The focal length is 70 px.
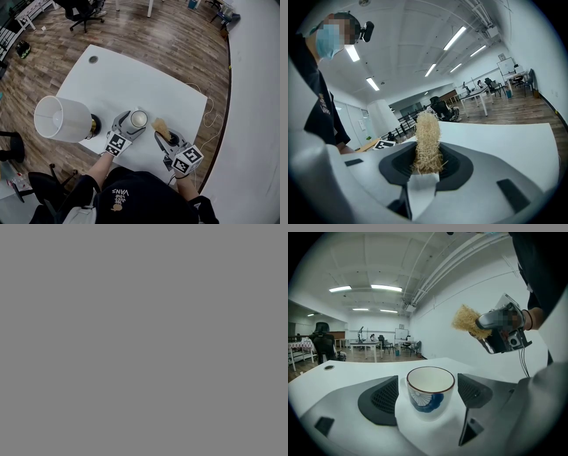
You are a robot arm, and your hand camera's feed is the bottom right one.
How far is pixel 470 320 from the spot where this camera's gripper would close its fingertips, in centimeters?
12.2

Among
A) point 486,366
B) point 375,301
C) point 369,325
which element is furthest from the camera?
point 369,325

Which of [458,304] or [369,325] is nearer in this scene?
[458,304]

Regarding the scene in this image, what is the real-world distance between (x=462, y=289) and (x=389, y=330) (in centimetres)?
572.4

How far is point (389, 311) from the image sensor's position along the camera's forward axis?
4006 millimetres

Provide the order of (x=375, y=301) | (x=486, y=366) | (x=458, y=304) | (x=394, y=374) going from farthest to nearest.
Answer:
(x=375, y=301) → (x=458, y=304) → (x=486, y=366) → (x=394, y=374)

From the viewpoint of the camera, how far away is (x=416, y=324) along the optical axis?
407.4cm

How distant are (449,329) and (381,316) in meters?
5.743

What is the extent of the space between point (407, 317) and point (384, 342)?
3.480 meters

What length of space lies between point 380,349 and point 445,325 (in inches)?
110.34

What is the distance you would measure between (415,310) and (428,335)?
273.0cm

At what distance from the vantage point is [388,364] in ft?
1.082

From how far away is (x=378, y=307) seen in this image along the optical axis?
3.872 meters

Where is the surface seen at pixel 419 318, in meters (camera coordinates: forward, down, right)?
(3.609, -1.406, -0.512)

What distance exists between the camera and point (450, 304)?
1.691 m

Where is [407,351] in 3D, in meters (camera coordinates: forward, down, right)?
(4.509, 0.571, -1.494)

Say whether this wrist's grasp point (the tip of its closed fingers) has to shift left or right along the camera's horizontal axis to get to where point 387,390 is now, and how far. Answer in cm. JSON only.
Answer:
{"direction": "left", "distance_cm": 5.3}

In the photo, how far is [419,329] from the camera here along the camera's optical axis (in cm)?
357.0

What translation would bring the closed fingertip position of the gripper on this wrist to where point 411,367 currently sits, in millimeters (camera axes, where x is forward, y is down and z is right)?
(231, 76, -102)

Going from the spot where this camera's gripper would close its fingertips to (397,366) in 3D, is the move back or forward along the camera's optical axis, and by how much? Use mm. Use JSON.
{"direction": "forward", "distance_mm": 218}

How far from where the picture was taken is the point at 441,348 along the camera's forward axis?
205.9 centimetres

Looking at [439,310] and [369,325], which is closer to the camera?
[439,310]

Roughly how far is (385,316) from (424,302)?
3.870 m

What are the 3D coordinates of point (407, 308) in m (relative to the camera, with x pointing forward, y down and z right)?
(3.799, -2.170, -1.341)

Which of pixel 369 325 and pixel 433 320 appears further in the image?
pixel 369 325

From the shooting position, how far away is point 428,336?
273.6 cm

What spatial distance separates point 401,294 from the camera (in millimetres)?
3121
